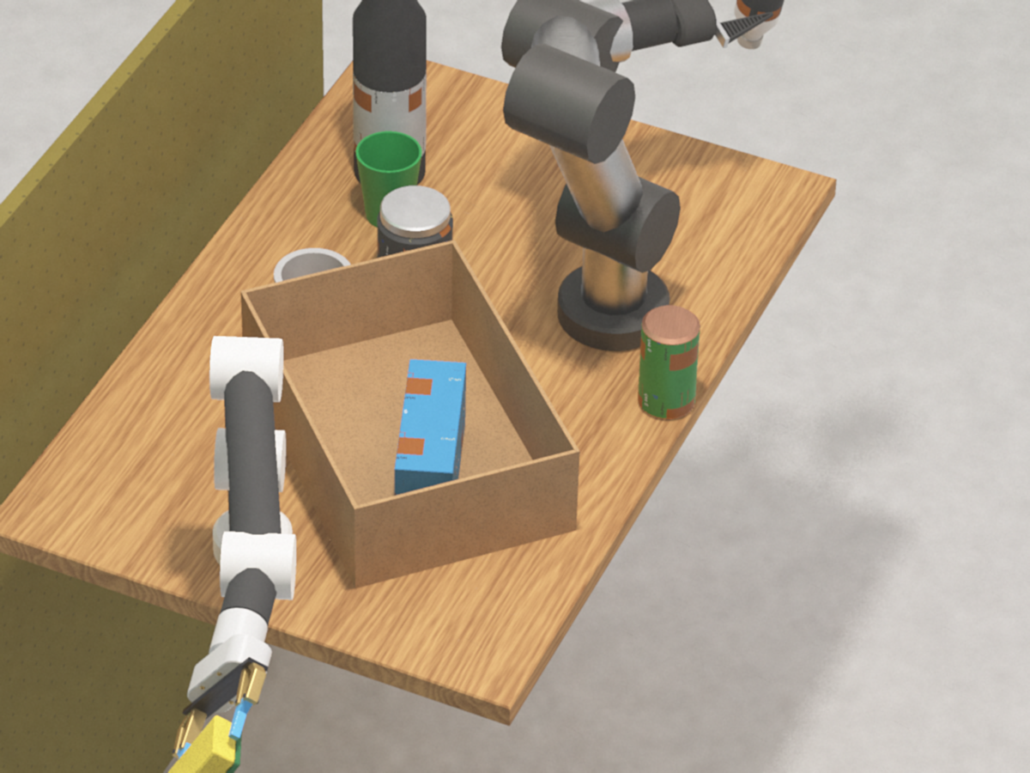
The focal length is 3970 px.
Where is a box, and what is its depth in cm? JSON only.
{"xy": [431, 425], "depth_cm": 437.9}
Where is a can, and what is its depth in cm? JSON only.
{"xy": [669, 362], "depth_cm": 447.3}
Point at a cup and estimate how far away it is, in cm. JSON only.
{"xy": [386, 167], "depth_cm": 478.6}
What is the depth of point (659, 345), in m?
4.461
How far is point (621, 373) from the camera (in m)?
4.595
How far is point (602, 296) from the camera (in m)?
4.602
